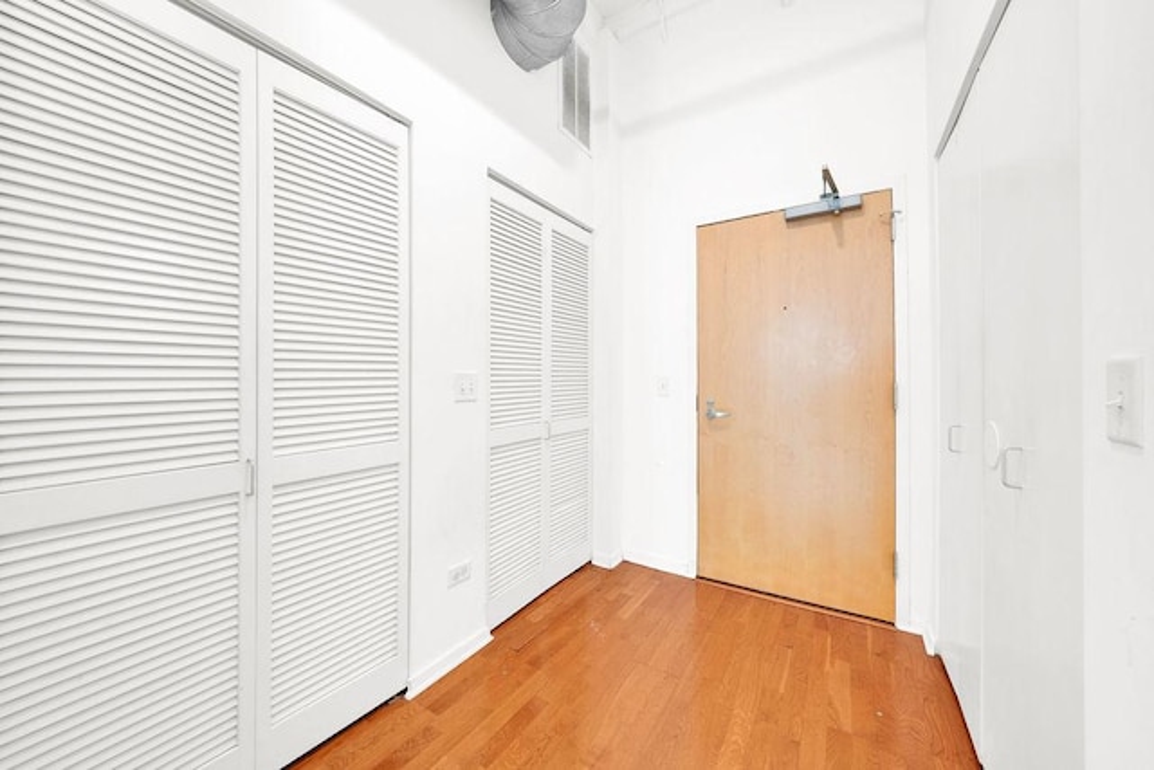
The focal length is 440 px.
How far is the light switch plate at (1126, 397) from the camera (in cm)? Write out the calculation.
Endpoints: (1124, 358), (1125, 445)
Physical size: about 12.2 cm
Apparent size = sqrt((1125 - 1124)^2 + (445 - 358)^2) = 87 px
Depth = focal length * physical size / apparent size = 440 * 12.2 / 87 = 61.7 cm
